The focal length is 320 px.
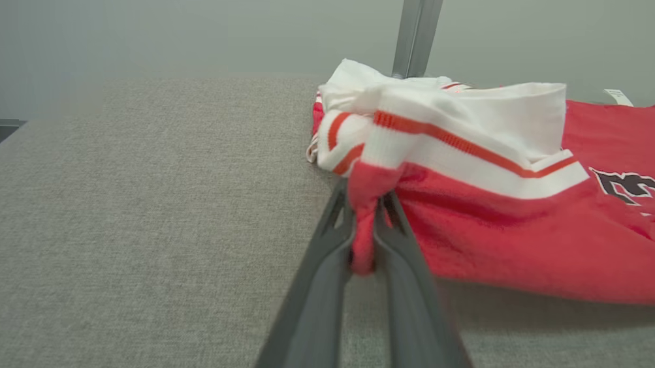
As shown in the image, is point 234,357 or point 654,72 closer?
point 234,357

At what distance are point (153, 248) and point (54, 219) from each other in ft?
0.243

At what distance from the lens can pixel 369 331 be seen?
0.156 meters

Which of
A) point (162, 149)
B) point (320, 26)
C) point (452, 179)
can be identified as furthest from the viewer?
point (320, 26)

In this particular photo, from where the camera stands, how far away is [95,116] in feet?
0.963

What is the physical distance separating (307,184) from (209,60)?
1.846 ft

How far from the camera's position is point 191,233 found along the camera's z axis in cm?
19.3

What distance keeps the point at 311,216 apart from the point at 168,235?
0.275 ft

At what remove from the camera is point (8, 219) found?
0.206 metres

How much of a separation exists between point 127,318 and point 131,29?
26.16 inches

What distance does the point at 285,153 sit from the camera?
247 millimetres

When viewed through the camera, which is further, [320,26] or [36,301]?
[320,26]

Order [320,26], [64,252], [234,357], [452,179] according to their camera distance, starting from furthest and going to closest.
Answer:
[320,26] → [64,252] → [234,357] → [452,179]

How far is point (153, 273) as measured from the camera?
17.7 centimetres

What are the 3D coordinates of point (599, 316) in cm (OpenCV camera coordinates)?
(14.7, 7.2, 15.9)

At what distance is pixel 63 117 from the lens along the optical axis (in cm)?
29.7

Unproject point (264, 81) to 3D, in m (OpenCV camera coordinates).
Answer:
(-0.068, -0.112, 0.345)

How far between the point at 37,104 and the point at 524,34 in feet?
3.563

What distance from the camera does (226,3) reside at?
0.591 metres

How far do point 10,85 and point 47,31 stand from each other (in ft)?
0.628

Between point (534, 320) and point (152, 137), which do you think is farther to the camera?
point (152, 137)

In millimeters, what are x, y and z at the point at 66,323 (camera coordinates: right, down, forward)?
(-124, 67, 158)

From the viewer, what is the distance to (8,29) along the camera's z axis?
2.079 feet
